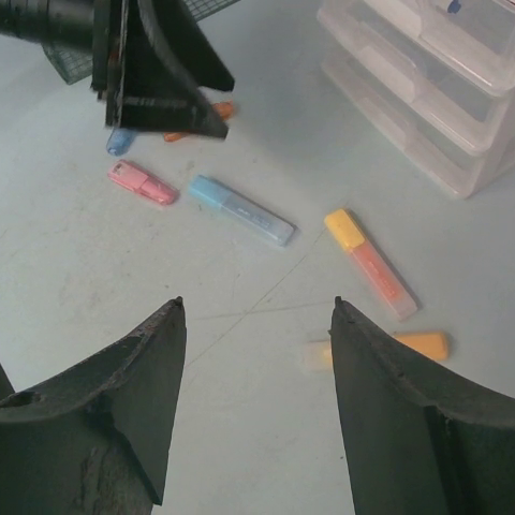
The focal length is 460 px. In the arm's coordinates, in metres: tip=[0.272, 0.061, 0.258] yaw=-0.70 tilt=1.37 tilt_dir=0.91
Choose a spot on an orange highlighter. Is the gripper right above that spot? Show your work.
Orange highlighter: pixel (348, 235)
Going straight down, the gripper lands at: (307, 419)
Gap right in the image ≈ 0.044 m
Gap up in the image ≈ 0.155 m
Image right, in the arm's axes = (cos(yaw), sin(yaw)) = (cos(-0.70), sin(-0.70)) = (0.765, -0.644)
Image up, in the arm's axes = (-sin(yaw), cos(yaw)) = (0.644, 0.765)
Move = gap right × image right + gap up × image up = 0.044 × (0.765, -0.644) + 0.155 × (0.644, 0.765) = (0.133, 0.090) m
Target = tip + move = (0.272, 0.061) + (0.133, 0.090) = (0.405, 0.151) m
Distance to move = √(0.133² + 0.090²) = 0.161 m
Lined up (within 0.02 m)? 0.161 ≥ 0.02, so no
